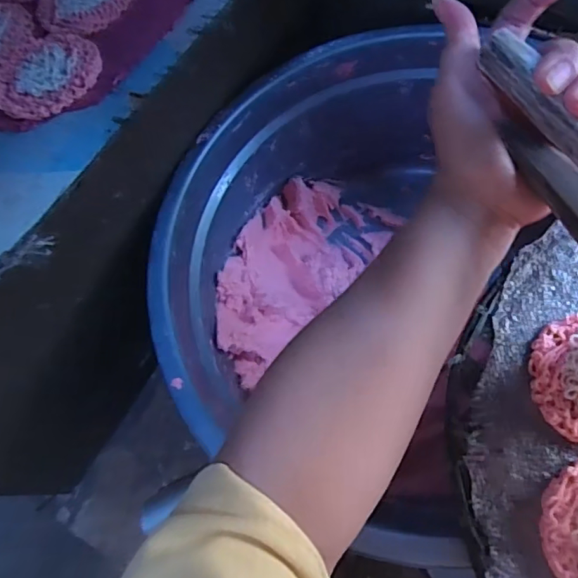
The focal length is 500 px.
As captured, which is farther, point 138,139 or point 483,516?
point 138,139

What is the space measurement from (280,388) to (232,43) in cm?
30.9

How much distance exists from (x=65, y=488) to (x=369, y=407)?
0.402 metres

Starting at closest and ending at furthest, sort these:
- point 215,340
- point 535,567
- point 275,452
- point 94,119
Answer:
point 275,452 < point 535,567 < point 94,119 < point 215,340

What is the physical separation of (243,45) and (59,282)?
0.245 meters

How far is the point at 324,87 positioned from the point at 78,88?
20.8 cm

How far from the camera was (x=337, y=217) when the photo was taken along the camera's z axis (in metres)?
0.564

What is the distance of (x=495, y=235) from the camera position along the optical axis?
249 mm

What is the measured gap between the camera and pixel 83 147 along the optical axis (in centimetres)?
35.5

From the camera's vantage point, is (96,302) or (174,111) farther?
(96,302)

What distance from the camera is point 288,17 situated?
46.5 centimetres

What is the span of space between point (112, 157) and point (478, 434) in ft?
0.999

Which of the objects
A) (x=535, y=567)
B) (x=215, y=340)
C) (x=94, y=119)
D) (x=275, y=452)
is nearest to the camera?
(x=275, y=452)

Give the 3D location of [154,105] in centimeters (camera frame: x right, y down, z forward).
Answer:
(-9.8, -13.7, 36.9)

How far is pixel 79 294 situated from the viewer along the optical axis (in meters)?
0.404

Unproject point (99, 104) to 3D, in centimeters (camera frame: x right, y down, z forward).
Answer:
(-13.8, -13.7, 37.0)

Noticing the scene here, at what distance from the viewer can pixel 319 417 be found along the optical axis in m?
0.217

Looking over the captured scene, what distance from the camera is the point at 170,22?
39.1 cm

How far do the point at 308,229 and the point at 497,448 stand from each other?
12.73 inches

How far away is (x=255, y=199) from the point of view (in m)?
0.496

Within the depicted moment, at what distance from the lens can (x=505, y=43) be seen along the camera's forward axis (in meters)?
0.218

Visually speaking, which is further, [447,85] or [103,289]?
[103,289]

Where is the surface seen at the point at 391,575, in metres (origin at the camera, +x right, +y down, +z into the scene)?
(0.090, 0.244, 0.444)
